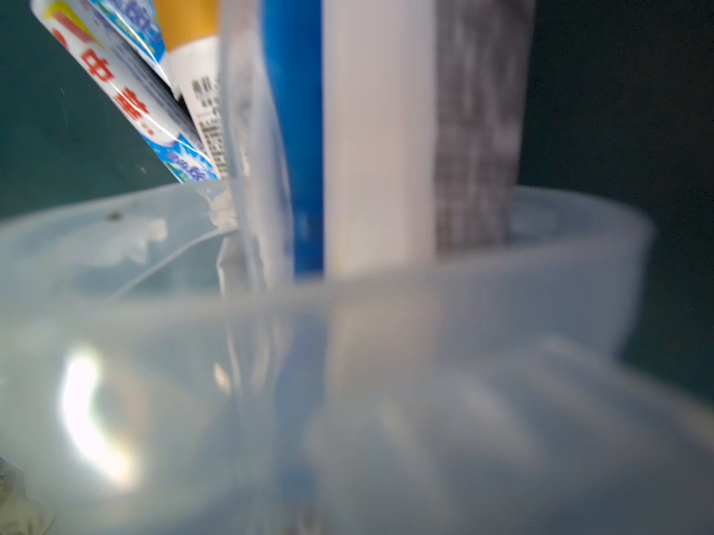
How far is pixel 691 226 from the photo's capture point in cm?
9.9

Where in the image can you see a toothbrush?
(296, 139)

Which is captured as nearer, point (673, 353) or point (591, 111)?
point (591, 111)

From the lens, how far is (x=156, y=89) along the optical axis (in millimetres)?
98

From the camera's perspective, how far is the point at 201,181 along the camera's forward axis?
0.391ft

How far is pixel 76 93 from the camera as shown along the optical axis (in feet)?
0.405

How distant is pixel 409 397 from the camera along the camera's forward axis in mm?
101

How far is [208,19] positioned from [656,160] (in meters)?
0.137

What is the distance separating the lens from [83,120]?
13.0 cm

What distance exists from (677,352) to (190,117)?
19.9 cm

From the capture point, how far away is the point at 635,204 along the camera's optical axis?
0.100m

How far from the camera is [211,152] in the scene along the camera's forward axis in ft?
0.332

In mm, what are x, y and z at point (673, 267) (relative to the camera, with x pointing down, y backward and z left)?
(0, -107, -106)

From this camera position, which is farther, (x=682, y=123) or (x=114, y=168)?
(x=114, y=168)

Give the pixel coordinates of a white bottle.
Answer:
[376, 139]

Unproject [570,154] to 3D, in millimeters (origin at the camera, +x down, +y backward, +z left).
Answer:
(-33, -96, -67)

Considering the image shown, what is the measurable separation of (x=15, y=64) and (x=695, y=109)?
0.838 feet

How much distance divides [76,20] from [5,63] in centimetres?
8.1

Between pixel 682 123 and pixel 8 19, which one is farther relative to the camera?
pixel 8 19
